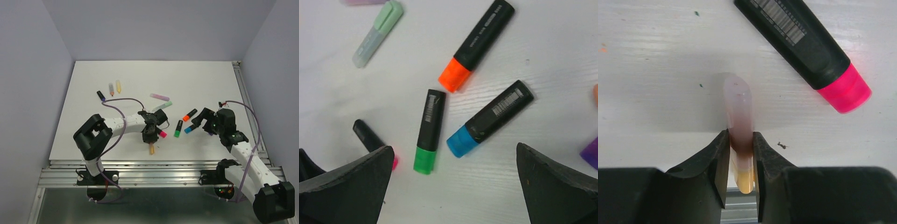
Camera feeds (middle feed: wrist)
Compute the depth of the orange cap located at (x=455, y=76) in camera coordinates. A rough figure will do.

23cm

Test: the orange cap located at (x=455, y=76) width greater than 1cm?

yes

